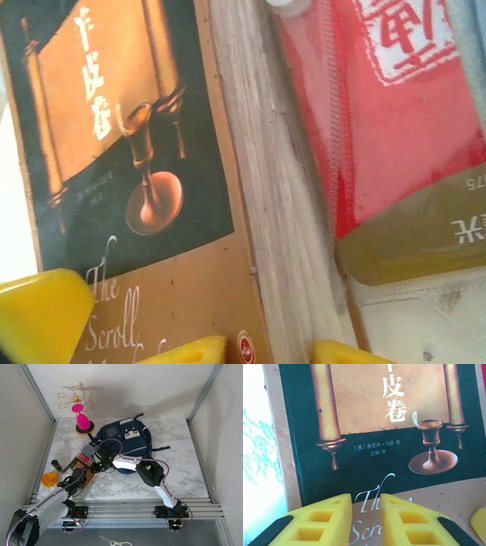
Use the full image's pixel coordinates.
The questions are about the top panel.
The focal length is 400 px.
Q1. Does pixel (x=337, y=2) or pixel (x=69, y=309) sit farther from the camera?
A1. pixel (x=69, y=309)

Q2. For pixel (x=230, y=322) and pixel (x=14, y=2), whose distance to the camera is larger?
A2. pixel (x=14, y=2)

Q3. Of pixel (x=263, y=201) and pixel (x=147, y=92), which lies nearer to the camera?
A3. pixel (x=263, y=201)

